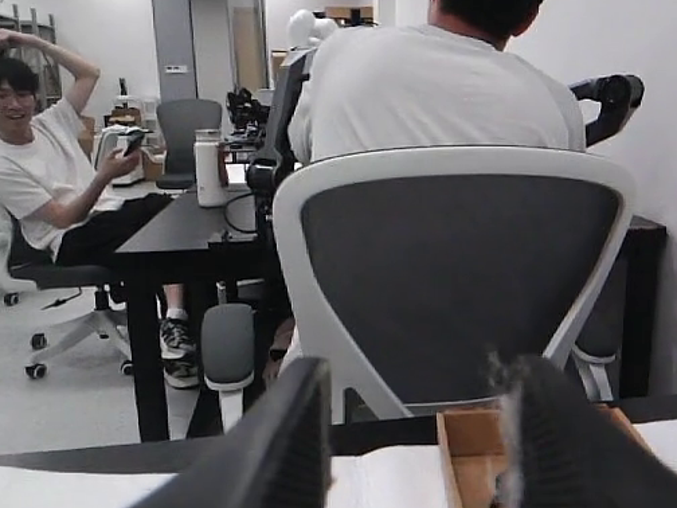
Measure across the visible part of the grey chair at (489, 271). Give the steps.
Real size: about 41.8 cm
Endpoints: (290, 297), (615, 256)
Size in pixels = sqrt((615 - 290)^2 + (297 - 256)^2) = 328 px
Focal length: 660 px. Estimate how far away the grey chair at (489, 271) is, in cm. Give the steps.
Distance = focal length * real size / size in pixels = 660 * 41.8 / 328 = 84.1 cm
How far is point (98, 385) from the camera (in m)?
2.396
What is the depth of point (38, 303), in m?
3.314
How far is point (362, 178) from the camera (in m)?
0.713
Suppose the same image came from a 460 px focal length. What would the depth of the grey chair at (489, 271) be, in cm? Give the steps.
Distance = focal length * real size / size in pixels = 460 * 41.8 / 328 = 58.6 cm
